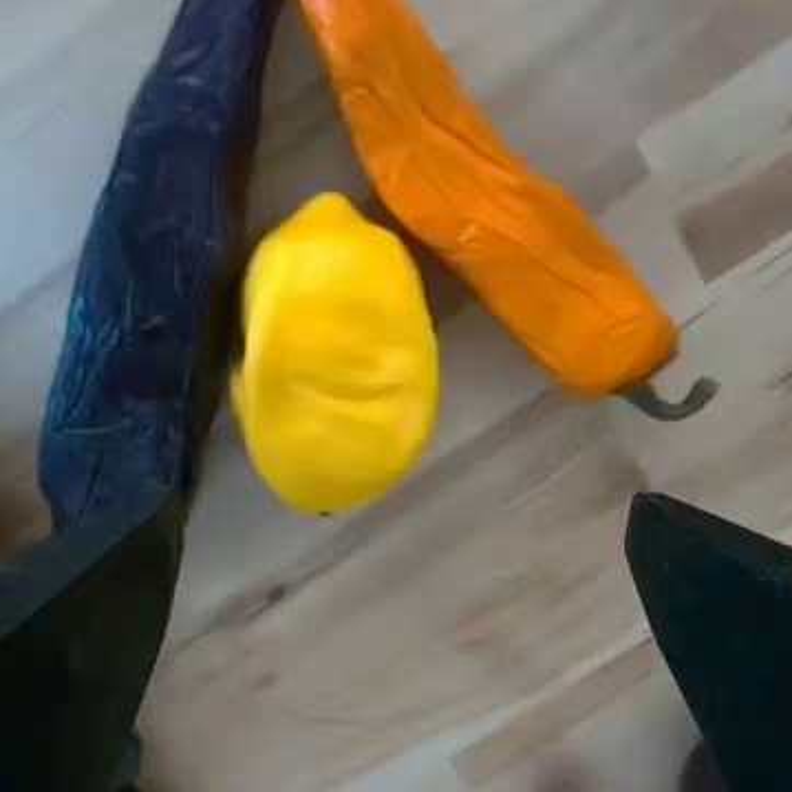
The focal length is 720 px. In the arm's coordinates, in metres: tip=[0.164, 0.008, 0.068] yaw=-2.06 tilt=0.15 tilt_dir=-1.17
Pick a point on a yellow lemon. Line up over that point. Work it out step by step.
Yellow lemon: at (334, 380)
Spot straight below the gripper: (385, 445)
Error right in the image ≈ -0.010 m
Error up in the image ≈ 0.015 m
Image right, in the arm's axes = (cos(yaw), sin(yaw)) = (cos(-2.06), sin(-2.06)) = (-0.470, -0.883)
Image up, in the arm's axes = (-sin(yaw), cos(yaw)) = (0.883, -0.470)
Move = error right · image right + error up · image up = -0.010 · (-0.470, -0.883) + 0.015 · (0.883, -0.470) = (0.018, 0.002) m
New position = tip + move = (0.164, 0.008) + (0.018, 0.002) = (0.182, 0.010) m
Length of the move = √(0.018² + 0.002²) = 0.018 m
Lined up to begin with (within 0.02 m)? 0.018 < 0.02, so yes
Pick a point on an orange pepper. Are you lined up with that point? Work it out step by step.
Orange pepper: at (495, 208)
Spot straight below the gripper: (385, 445)
Error right in the image ≈ 0.027 m
Error up in the image ≈ 0.049 m
Image right, in the arm's axes = (cos(yaw), sin(yaw)) = (cos(-2.06), sin(-2.06)) = (-0.470, -0.883)
Image up, in the arm's axes = (-sin(yaw), cos(yaw)) = (0.883, -0.470)
Move = error right · image right + error up · image up = 0.027 · (-0.470, -0.883) + 0.049 · (0.883, -0.470) = (0.031, -0.047) m
New position = tip + move = (0.164, 0.008) + (0.031, -0.047) = (0.195, -0.039) m
Length of the move = √(0.031² + (-0.047)²) = 0.056 m
Lined up (within 0.02 m)? 0.056 ≥ 0.02, so no
